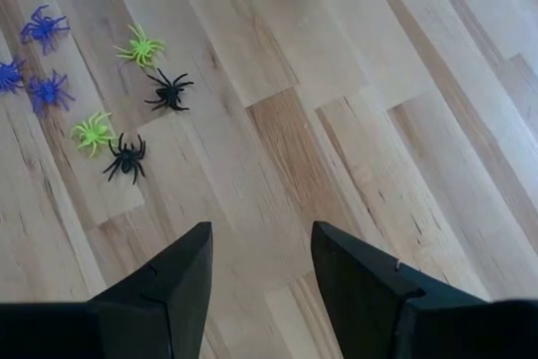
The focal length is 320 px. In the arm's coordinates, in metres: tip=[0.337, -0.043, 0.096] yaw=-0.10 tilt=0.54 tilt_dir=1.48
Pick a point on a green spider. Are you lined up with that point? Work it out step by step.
Green spider: at (144, 46)
Where the gripper would land: (254, 236)
Error right in the image ≈ -0.079 m
Error up in the image ≈ 0.133 m
Image right, in the arm's axes = (cos(yaw), sin(yaw)) = (cos(-0.10), sin(-0.10)) = (0.995, -0.100)
Image up, in the arm's axes = (-sin(yaw), cos(yaw)) = (0.100, 0.995)
Move = error right × image right + error up × image up = -0.079 × (0.995, -0.100) + 0.133 × (0.100, 0.995) = (-0.065, 0.140) m
New position = tip + move = (0.337, -0.043) + (-0.065, 0.140) = (0.272, 0.097) m
Distance to move = √((-0.065)² + 0.140²) = 0.154 m
Lined up (within 0.02 m)? 0.154 ≥ 0.02, so no
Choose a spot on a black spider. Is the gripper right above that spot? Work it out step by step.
Black spider: at (171, 89)
Where the gripper would land: (254, 236)
Error right in the image ≈ -0.058 m
Error up in the image ≈ 0.101 m
Image right, in the arm's axes = (cos(yaw), sin(yaw)) = (cos(-0.10), sin(-0.10)) = (0.995, -0.100)
Image up, in the arm's axes = (-sin(yaw), cos(yaw)) = (0.100, 0.995)
Move = error right × image right + error up × image up = -0.058 × (0.995, -0.100) + 0.101 × (0.100, 0.995) = (-0.048, 0.106) m
New position = tip + move = (0.337, -0.043) + (-0.048, 0.106) = (0.289, 0.063) m
Distance to move = √((-0.048)² + 0.106²) = 0.116 m
Lined up (within 0.02 m)? 0.116 ≥ 0.02, so no
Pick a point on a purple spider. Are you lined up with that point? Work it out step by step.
Purple spider: at (41, 29)
Where the gripper would land: (254, 236)
Error right in the image ≈ -0.153 m
Error up in the image ≈ 0.145 m
Image right, in the arm's axes = (cos(yaw), sin(yaw)) = (cos(-0.10), sin(-0.10)) = (0.995, -0.100)
Image up, in the arm's axes = (-sin(yaw), cos(yaw)) = (0.100, 0.995)
Move = error right × image right + error up × image up = -0.153 × (0.995, -0.100) + 0.145 × (0.100, 0.995) = (-0.138, 0.160) m
New position = tip + move = (0.337, -0.043) + (-0.138, 0.160) = (0.199, 0.117) m
Distance to move = √((-0.138)² + 0.160²) = 0.211 m
Lined up (within 0.02 m)? 0.211 ≥ 0.02, so no
